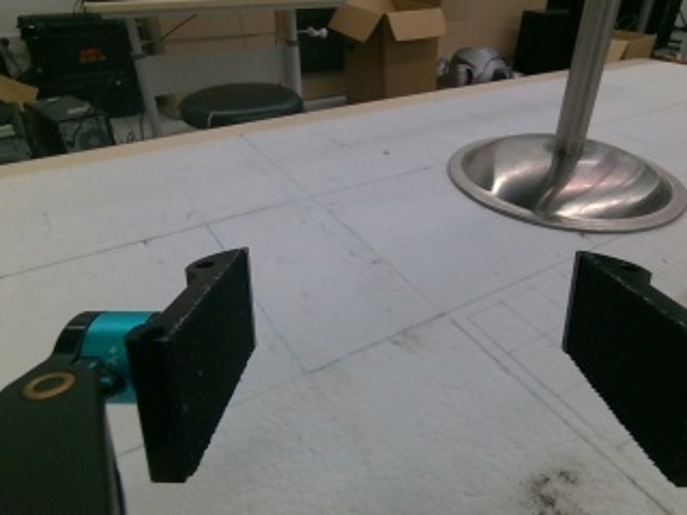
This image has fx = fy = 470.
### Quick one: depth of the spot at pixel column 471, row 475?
~13.7 cm

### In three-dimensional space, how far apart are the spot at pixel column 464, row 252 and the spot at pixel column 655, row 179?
~15.9 cm

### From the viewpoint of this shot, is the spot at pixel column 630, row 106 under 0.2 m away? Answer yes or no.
no

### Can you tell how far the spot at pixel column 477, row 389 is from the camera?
~16.3 cm

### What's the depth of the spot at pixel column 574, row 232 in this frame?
~24.8 cm

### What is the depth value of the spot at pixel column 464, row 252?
~23.5 cm

